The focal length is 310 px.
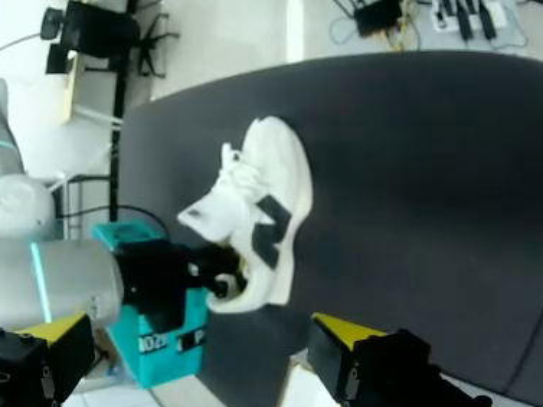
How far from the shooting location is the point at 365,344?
0.083 m

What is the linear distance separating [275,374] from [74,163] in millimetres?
3068

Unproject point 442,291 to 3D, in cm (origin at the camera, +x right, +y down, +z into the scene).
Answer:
(20.2, 9.7, 30.1)

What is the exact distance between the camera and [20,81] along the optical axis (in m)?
2.044

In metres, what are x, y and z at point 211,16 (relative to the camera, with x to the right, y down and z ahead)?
(-0.353, -1.301, 1.796)

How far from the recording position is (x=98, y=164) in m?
2.864

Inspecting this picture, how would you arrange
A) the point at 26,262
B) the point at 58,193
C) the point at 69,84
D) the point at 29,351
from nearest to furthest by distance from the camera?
1. the point at 29,351
2. the point at 26,262
3. the point at 69,84
4. the point at 58,193

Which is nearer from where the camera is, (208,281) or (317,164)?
(208,281)

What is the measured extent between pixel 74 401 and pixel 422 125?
144.22 inches

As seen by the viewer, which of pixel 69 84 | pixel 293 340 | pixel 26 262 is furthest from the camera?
pixel 69 84

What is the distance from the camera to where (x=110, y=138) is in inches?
115.17

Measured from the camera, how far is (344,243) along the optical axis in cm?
39.7

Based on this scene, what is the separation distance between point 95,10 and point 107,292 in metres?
2.387

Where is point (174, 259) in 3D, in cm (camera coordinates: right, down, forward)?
(-10.3, 6.1, 31.3)

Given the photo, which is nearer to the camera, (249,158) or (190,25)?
(249,158)

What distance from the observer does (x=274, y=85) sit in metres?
0.471

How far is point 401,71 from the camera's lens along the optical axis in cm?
32.5

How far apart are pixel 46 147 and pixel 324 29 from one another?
9.117ft

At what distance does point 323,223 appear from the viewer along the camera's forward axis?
421mm

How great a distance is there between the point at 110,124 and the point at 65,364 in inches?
133.39

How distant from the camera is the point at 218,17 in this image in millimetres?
1746

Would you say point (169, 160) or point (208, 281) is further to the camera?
point (169, 160)

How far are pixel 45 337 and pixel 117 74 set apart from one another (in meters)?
3.568
